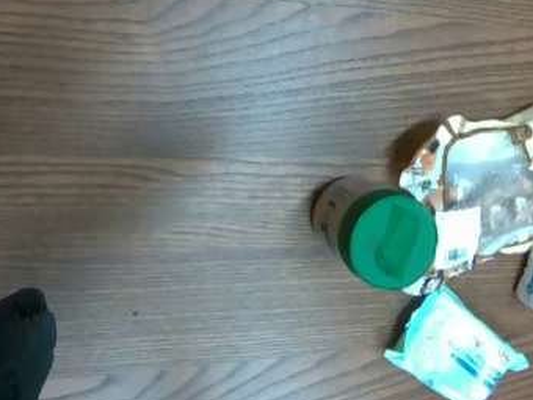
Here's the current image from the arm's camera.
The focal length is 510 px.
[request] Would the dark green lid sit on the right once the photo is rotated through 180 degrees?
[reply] No.
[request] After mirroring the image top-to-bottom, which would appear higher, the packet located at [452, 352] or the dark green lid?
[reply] The packet.
